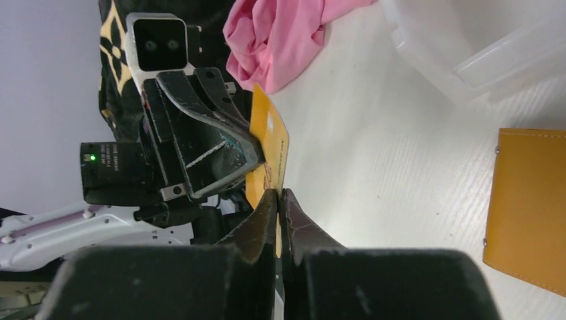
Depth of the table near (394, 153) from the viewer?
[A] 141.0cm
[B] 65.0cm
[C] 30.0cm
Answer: [C]
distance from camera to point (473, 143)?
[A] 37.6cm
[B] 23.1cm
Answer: [B]
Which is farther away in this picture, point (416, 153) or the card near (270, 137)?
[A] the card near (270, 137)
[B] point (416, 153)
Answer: [B]
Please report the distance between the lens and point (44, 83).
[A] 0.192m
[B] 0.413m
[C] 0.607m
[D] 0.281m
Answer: [C]
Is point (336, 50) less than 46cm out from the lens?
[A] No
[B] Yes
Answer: [B]
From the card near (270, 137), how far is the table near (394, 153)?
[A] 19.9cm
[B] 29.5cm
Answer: [A]
